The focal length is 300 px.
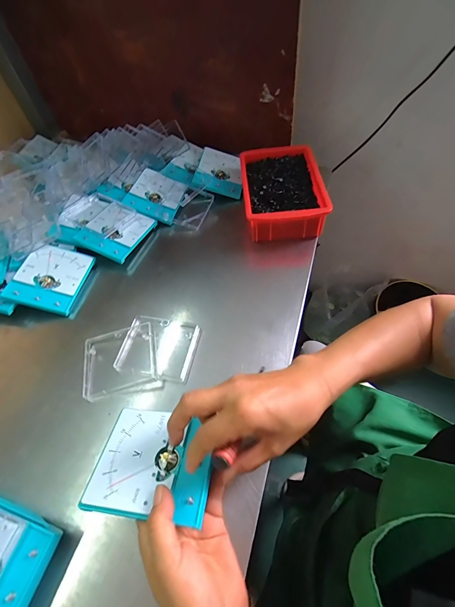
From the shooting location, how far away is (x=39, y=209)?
533 millimetres

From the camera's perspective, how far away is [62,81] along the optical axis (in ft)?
2.118

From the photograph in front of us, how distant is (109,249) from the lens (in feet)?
1.648

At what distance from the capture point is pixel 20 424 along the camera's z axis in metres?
0.372

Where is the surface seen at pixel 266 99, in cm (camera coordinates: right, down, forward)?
(7.3, -37.8, 55.2)

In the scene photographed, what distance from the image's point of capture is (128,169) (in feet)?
1.945

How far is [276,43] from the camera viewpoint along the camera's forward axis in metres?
0.475

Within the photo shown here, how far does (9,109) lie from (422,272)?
1.360 meters

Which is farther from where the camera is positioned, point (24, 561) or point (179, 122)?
point (179, 122)

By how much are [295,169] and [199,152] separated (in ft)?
0.690

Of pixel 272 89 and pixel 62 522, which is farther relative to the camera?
pixel 272 89

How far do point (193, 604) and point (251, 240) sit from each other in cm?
45.2

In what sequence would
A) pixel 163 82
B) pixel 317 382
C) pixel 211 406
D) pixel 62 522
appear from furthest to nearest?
pixel 163 82 → pixel 62 522 → pixel 317 382 → pixel 211 406

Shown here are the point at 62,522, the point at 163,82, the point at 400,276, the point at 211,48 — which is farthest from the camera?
the point at 400,276

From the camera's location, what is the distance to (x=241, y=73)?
53.9 centimetres

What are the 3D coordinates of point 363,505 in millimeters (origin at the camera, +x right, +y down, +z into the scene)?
(164, 244, 359)

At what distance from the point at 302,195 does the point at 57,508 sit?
1.818 feet

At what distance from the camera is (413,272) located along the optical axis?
1.152 metres

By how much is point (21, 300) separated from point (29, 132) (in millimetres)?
468

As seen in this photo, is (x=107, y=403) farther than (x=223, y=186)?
No

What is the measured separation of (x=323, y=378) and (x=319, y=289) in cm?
85.9

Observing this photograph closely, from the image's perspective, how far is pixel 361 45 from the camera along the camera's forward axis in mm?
637

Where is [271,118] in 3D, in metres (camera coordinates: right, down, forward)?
(0.086, -0.359, 0.579)
